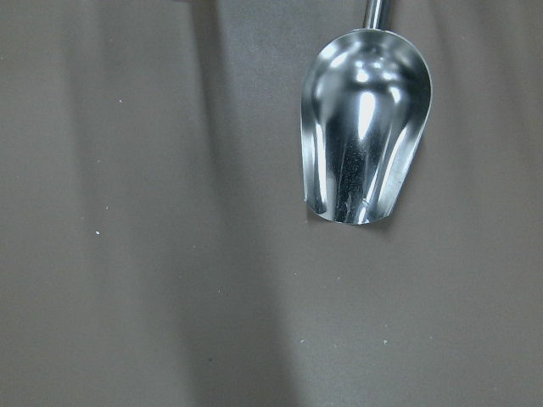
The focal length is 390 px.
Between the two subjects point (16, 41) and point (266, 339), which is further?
point (16, 41)

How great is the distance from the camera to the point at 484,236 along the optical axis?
31.9cm

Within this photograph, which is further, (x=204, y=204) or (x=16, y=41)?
(x=16, y=41)

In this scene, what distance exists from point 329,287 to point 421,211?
0.323 feet

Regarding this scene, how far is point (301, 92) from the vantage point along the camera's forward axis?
13.35 inches

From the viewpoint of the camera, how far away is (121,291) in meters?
0.342

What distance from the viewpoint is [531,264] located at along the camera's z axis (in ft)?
1.033

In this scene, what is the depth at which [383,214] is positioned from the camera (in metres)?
0.310

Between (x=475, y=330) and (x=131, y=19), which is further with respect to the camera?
(x=131, y=19)

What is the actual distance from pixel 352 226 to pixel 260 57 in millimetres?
168

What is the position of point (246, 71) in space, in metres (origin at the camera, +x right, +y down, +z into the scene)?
(-0.023, -0.115, 0.344)

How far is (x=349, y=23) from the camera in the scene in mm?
339

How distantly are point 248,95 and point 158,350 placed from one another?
0.234 meters

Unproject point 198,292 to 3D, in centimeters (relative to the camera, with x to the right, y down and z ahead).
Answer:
(-6.3, 7.8, 33.6)

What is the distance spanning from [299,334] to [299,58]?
236 mm

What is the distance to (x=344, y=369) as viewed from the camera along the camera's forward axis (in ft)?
1.058

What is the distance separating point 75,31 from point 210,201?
0.202 meters

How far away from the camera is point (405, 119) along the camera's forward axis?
0.991 ft

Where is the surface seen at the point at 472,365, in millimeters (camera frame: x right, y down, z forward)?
(160, 131, 314)

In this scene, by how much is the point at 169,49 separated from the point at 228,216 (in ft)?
0.523

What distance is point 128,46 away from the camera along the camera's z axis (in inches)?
13.94
